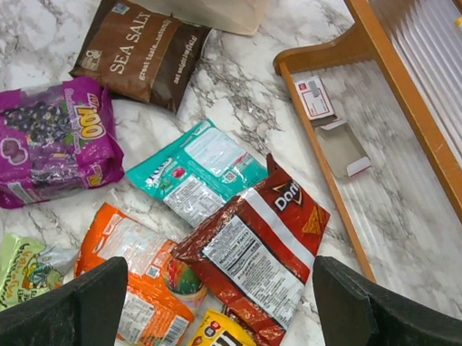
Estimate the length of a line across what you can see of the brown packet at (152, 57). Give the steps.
Real size ≈ 15.4 cm
Edges: (87, 32), (192, 72)
Size in pixels = √((192 - 87)² + (72 - 32)²) = 112 px
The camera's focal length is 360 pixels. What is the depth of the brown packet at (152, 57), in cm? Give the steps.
Distance = focal length × real size / size in pixels = 360 × 15.4 / 112 = 49.5 cm
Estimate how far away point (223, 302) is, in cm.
38.6
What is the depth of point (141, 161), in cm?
46.9
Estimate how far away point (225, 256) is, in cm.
37.3
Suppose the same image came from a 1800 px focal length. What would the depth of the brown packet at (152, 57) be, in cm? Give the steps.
Distance = focal length × real size / size in pixels = 1800 × 15.4 / 112 = 247.5 cm
